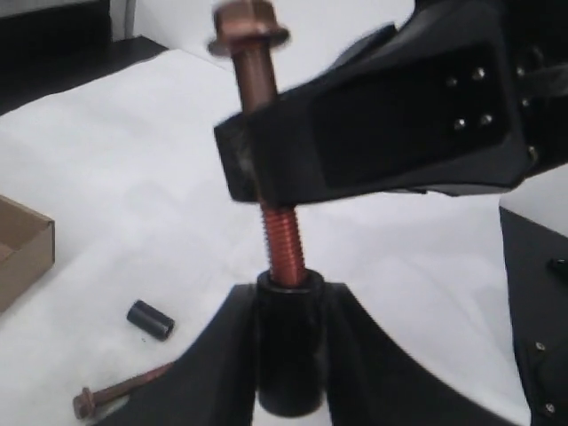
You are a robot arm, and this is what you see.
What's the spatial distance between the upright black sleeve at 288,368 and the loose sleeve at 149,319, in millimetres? ~262 millimetres
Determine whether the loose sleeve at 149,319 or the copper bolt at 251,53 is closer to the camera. The copper bolt
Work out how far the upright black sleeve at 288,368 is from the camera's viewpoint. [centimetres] ~10.0 centimetres
